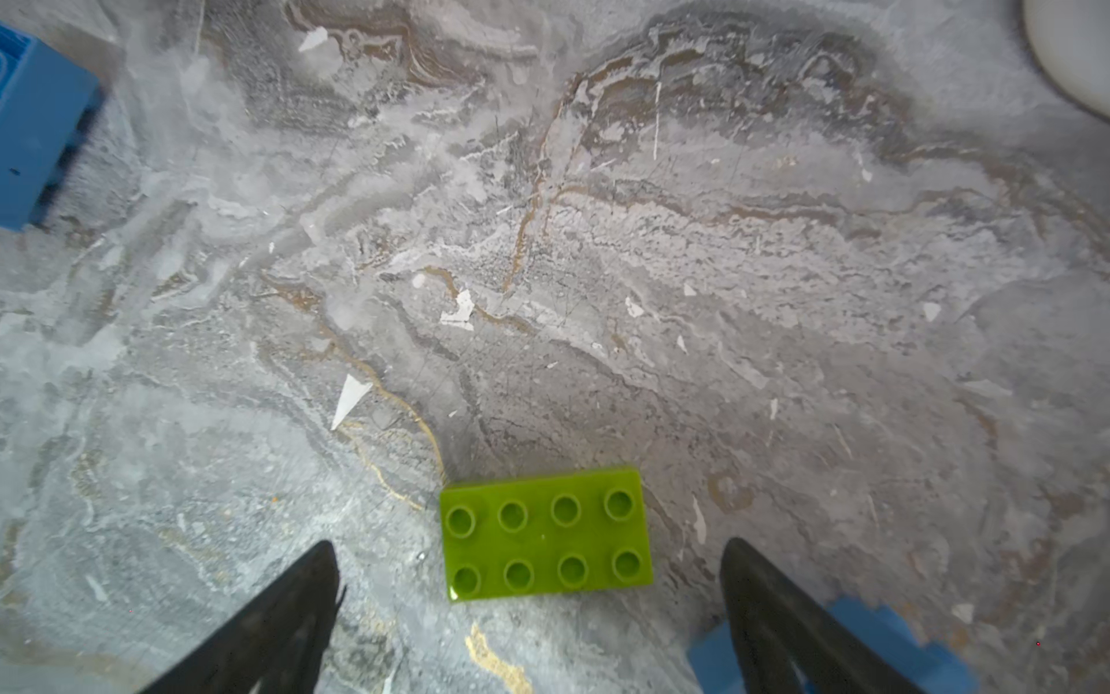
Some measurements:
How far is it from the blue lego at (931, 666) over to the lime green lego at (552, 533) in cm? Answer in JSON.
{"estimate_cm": 9.5}
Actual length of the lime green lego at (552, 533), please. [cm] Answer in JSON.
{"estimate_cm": 6.3}
